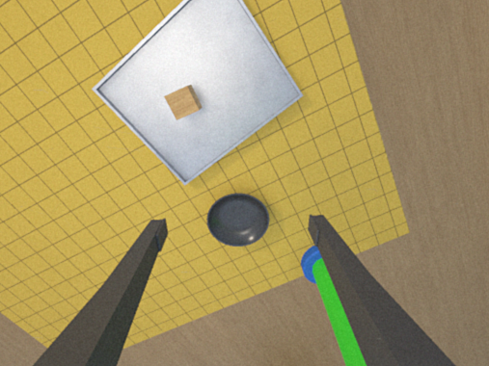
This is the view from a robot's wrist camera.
how far do I still have to push forward to be even with the block at pixel (183, 102)
Answer:
21.9 cm
Tell me the sideways offset of the tray at pixel (217, 72) relative to the end effector.
Answer:
2.5 cm to the left
how far the point at (167, 286) from gripper fingers
Answer:
43.1 cm
The block at pixel (183, 102): left or right of the hand?
Answer:
left
Which way is the point at (222, 148), left or right of the gripper jaws?
Answer:
left
How far does the tray at pixel (217, 72) lie from the point of view of this shot?
Answer:
35.6 cm
From the end effector's own viewpoint, up or down to point at the tray at pixel (217, 72)?
Answer:
up
To point the jaws dead-on at the point at (139, 40), how much should they move horizontally and vertically in the tool frame?
Answer:
12.9 cm to the left, 12.1 cm up
